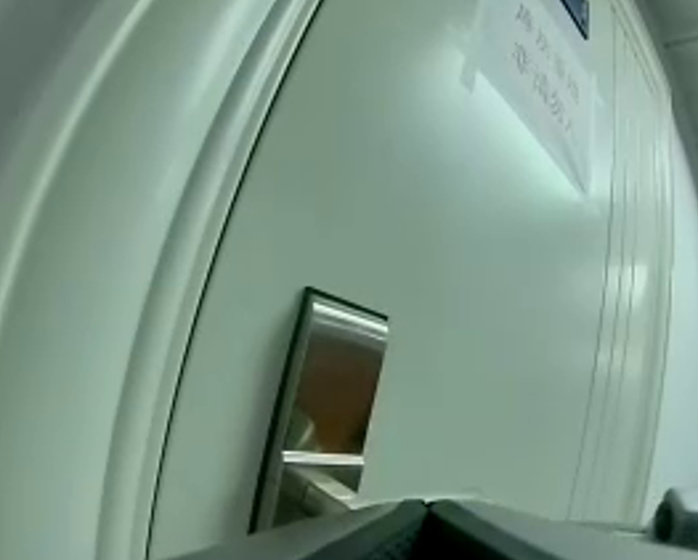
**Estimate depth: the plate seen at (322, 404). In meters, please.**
0.246

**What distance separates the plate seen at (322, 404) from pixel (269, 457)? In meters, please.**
0.046

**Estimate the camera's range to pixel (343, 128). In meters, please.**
0.271

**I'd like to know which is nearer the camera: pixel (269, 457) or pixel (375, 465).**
pixel (269, 457)

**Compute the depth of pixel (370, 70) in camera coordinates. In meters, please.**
0.285

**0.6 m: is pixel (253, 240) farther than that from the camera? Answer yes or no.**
No.

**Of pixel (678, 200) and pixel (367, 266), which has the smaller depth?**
pixel (367, 266)

